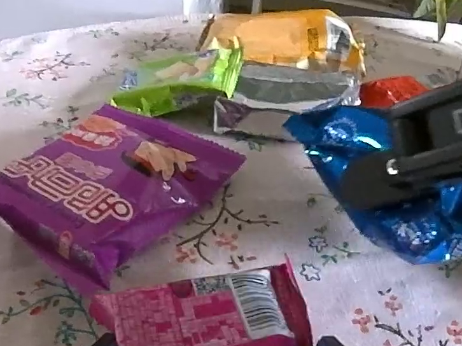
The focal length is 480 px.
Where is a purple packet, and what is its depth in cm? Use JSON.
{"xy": [97, 193], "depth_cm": 18.6}
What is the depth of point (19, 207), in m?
0.179
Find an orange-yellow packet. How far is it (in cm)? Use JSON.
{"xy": [313, 38], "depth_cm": 30.3}
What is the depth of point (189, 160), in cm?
22.0
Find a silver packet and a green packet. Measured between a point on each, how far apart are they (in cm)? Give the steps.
Silver packet: at (270, 93), depth ≈ 26.0 cm
Green packet: at (179, 81), depth ≈ 26.5 cm
Difference in the image plane ≈ 5.3 cm
Depth difference = 26.5 − 26.0 = 0.5 cm
Total distance = √(difference in the image plane² + depth difference²) = √(5.3² + 0.5²) = 5.3 cm
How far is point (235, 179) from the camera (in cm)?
24.4
